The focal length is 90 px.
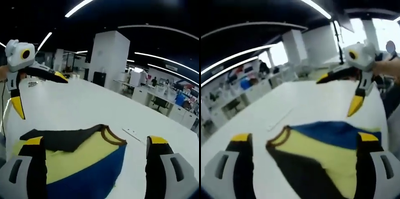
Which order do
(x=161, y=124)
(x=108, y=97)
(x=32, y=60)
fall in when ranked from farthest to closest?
(x=108, y=97) > (x=161, y=124) > (x=32, y=60)

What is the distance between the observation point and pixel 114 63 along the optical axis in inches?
111.81

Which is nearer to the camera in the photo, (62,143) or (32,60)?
(32,60)

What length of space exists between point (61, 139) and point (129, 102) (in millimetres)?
789

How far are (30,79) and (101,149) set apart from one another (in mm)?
1329

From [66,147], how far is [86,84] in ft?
3.647

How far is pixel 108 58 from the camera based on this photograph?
276.1cm

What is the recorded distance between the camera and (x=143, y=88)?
2.332m

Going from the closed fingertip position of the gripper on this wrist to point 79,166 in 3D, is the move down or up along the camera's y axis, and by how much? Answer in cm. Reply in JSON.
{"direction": "down", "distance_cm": 16.2}

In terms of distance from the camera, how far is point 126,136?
0.411 m

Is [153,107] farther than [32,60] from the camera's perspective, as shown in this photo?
Yes

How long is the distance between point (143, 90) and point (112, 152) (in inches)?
85.90

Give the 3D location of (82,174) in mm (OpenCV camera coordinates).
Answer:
(-47, 230, 190)

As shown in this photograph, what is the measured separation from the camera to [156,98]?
2639 mm

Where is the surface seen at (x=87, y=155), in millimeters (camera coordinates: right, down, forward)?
(-42, 203, 270)

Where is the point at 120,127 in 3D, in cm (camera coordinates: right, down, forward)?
(12.1, 16.0, 47.6)

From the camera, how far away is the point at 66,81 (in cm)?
24.6

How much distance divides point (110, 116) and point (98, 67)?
2831 mm

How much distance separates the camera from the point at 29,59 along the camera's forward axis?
0.152 m

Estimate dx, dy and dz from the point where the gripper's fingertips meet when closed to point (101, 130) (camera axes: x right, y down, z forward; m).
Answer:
(0.004, 0.098, 0.286)

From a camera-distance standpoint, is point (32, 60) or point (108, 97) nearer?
point (32, 60)

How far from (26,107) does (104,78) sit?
2669mm

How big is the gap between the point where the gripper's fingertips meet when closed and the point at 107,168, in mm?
197

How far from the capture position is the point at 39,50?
4.649 meters

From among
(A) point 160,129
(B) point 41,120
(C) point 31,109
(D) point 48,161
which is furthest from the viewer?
(A) point 160,129

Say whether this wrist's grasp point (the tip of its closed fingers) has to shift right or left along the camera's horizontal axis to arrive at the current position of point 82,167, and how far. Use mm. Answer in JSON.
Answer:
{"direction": "left", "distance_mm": 58}

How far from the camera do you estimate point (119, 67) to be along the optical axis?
308.5 centimetres
